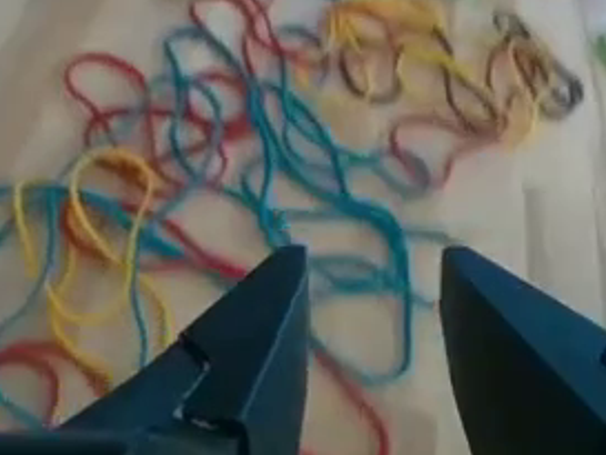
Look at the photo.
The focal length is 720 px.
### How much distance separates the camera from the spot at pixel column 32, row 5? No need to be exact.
0.30 meters

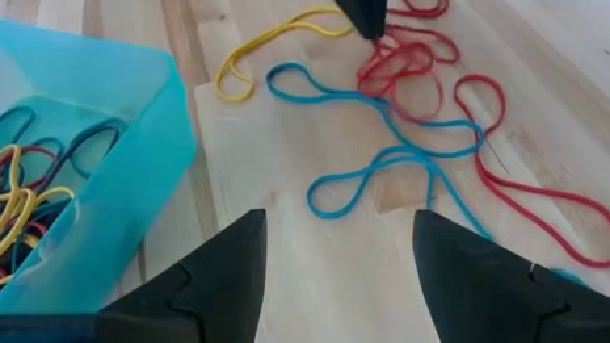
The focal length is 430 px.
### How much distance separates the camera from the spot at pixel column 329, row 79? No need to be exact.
0.30 meters

